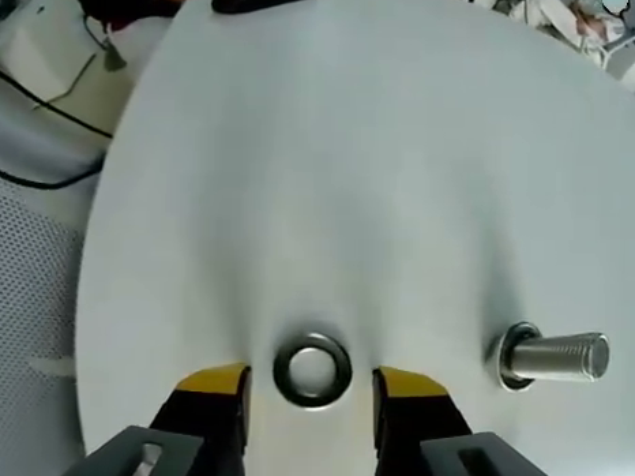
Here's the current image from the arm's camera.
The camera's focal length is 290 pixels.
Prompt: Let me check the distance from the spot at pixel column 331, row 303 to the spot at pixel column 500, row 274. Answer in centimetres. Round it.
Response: 10 cm

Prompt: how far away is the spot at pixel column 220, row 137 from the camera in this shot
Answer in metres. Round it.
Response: 0.16 m

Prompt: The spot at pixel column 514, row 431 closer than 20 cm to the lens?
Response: Yes

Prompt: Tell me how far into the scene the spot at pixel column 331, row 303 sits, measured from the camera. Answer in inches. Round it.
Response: 5 in

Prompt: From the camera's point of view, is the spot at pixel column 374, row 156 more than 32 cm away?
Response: No

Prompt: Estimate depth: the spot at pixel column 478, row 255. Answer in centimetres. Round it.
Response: 14 cm

